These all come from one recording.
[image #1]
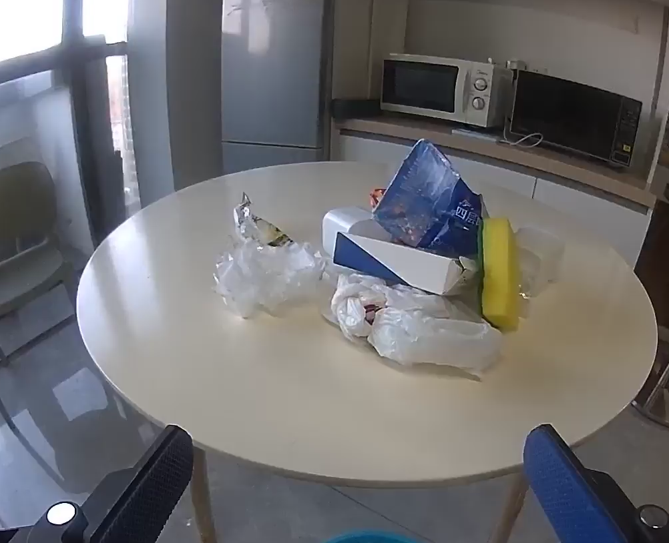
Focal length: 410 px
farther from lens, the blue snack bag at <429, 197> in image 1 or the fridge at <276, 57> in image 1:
the fridge
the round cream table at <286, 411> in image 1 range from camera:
26.3 cm
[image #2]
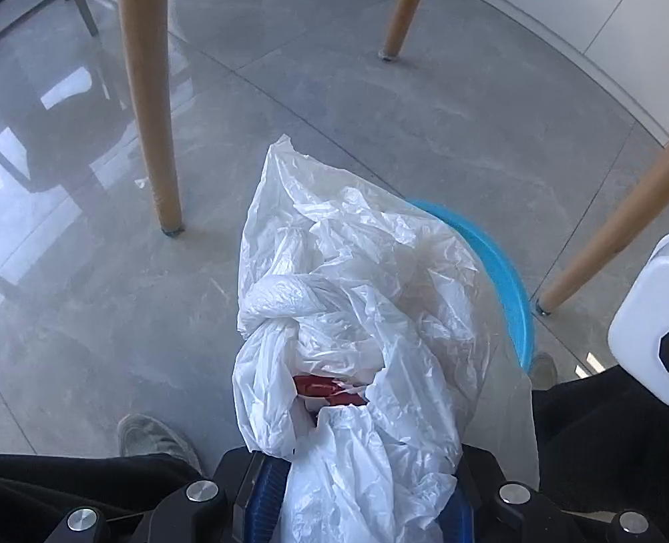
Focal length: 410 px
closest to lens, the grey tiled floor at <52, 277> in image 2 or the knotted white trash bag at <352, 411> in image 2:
the knotted white trash bag
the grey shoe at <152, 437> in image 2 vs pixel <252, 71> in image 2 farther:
pixel <252, 71> in image 2
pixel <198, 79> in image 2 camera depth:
80.4 cm
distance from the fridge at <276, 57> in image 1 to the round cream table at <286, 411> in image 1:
148.3 cm
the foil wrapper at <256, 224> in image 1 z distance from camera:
51.2 cm
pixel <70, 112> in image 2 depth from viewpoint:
75.6 cm
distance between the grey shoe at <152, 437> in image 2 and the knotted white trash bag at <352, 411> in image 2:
50.7 cm
